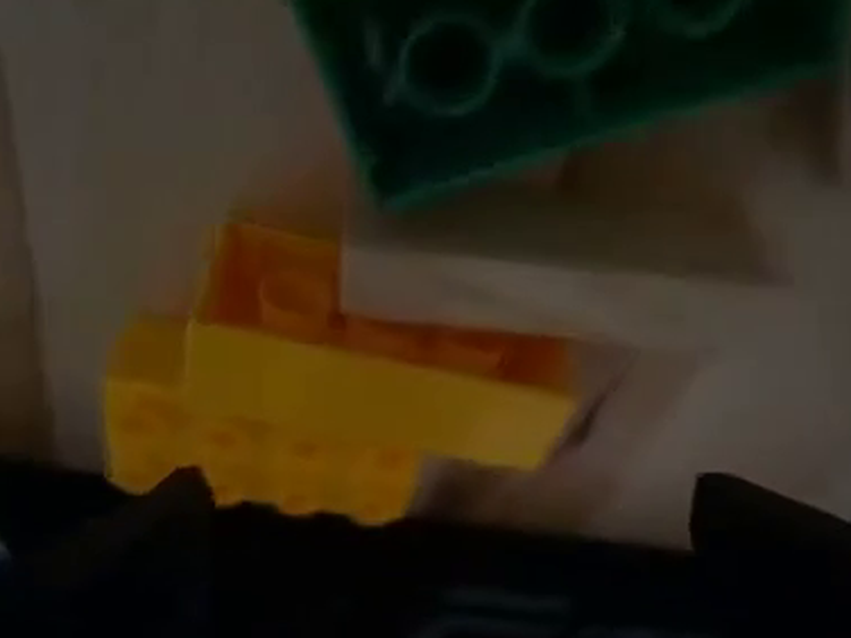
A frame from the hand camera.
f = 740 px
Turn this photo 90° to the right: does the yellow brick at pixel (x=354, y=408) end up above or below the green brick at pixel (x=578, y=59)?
Above
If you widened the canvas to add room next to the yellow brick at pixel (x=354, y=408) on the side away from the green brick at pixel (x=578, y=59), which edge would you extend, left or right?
Left
